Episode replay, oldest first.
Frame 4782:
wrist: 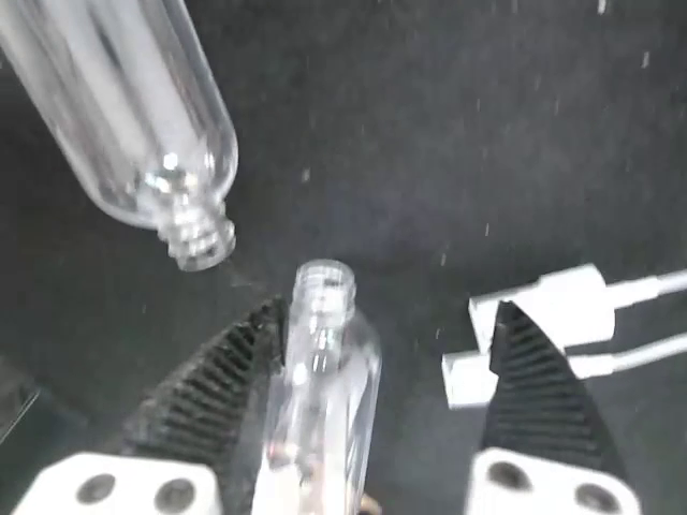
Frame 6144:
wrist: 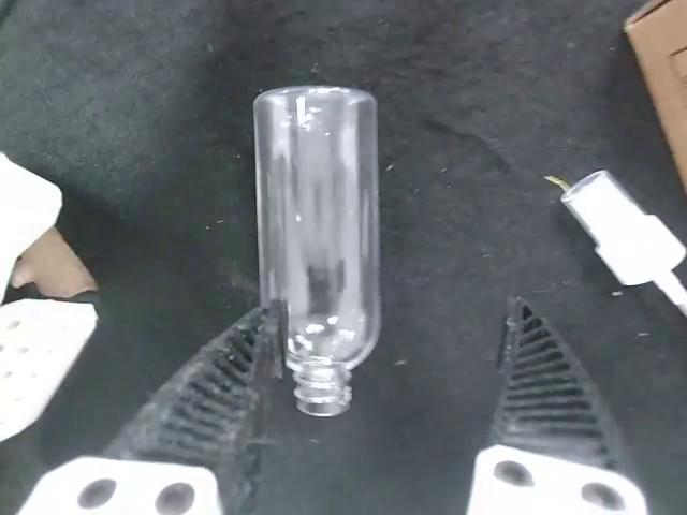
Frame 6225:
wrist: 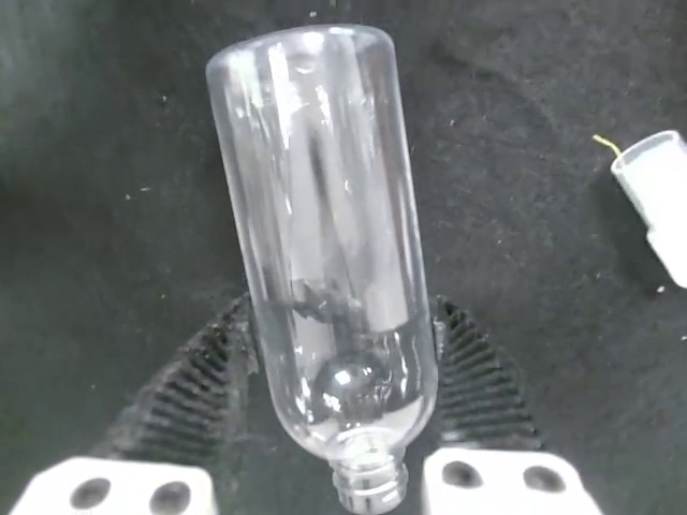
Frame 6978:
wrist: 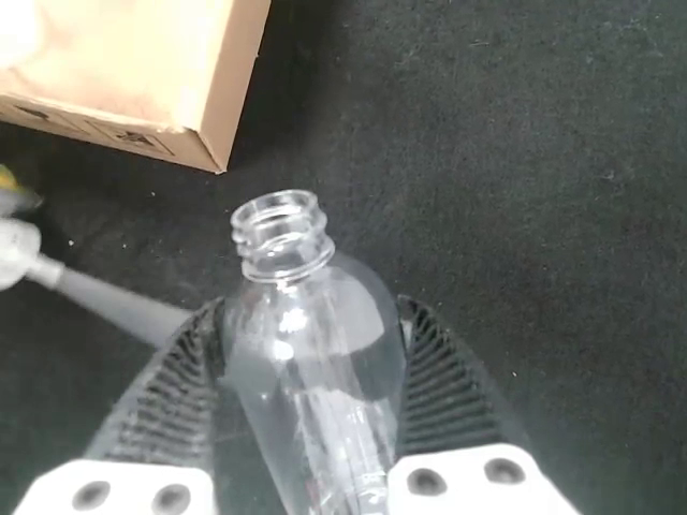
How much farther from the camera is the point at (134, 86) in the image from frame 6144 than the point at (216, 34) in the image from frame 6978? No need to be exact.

0.04 metres.

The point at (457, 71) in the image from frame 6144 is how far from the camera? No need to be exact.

0.19 metres.

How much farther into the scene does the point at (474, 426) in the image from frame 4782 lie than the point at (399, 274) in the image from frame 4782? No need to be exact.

0.03 metres.

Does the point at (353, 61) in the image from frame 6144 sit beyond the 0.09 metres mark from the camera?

Yes.

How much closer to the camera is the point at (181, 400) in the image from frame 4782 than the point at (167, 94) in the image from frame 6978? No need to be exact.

0.10 metres.

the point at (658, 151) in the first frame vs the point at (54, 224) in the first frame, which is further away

The point at (54, 224) in the first frame.

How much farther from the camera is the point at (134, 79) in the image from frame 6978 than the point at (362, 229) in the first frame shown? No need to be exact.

0.04 metres.

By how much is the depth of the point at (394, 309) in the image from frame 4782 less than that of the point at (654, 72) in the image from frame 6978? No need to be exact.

0.03 metres.

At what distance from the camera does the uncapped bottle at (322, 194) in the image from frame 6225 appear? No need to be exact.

0.12 metres.

